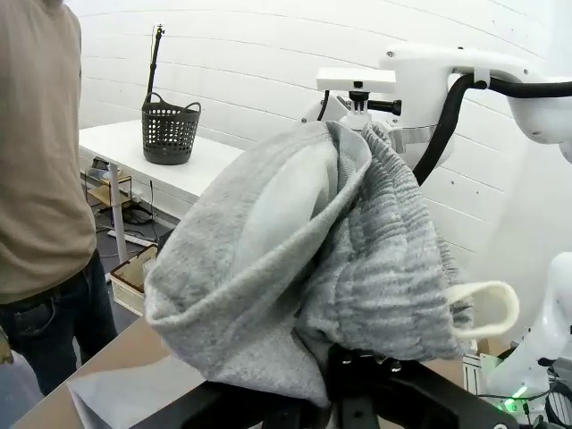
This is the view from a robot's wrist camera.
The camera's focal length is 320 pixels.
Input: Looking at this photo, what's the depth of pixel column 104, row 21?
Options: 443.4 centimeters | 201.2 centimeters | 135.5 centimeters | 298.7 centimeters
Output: 201.2 centimeters
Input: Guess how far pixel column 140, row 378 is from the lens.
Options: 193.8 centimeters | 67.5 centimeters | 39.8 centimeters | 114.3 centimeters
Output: 39.8 centimeters
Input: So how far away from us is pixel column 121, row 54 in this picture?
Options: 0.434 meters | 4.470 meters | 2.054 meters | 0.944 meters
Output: 2.054 meters
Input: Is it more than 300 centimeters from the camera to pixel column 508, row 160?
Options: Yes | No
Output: No
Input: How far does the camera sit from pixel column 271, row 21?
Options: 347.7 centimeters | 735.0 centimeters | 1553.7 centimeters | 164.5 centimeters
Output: 164.5 centimeters
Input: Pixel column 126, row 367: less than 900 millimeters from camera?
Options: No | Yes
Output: Yes
